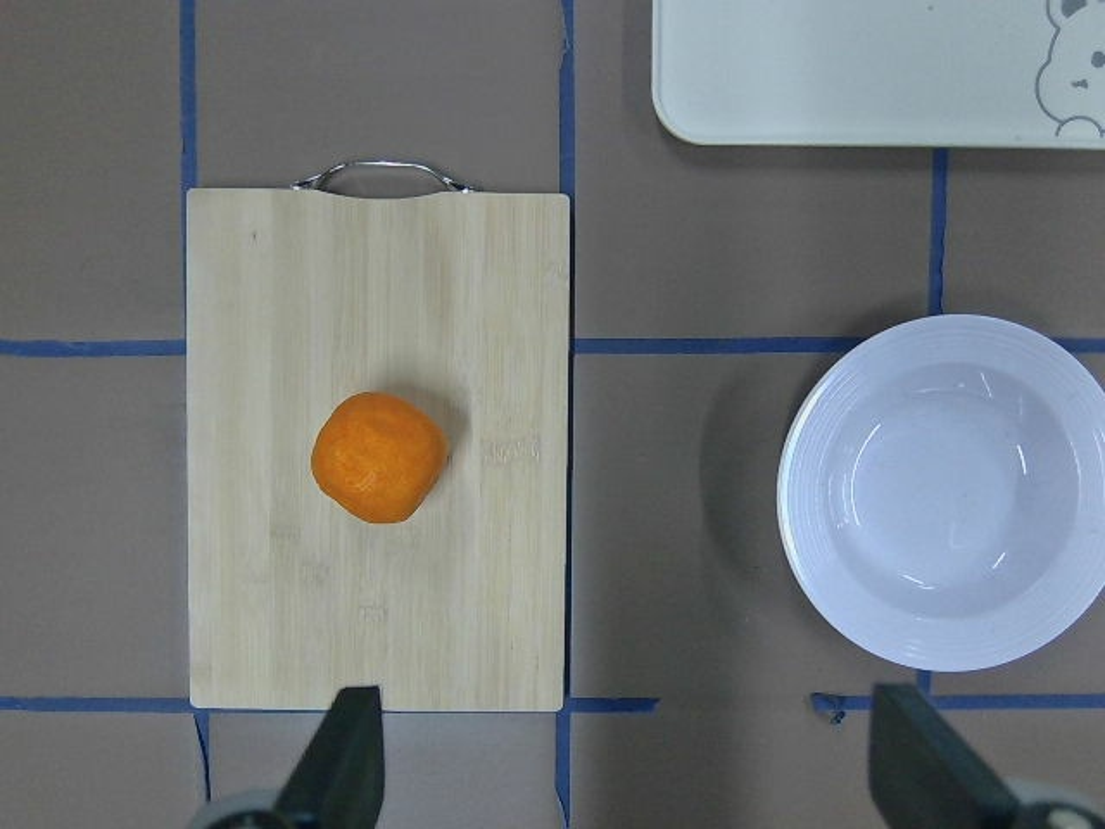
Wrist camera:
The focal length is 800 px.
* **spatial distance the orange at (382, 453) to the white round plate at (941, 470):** 0.360 meters
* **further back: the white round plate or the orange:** the white round plate
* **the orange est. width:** 0.068 meters
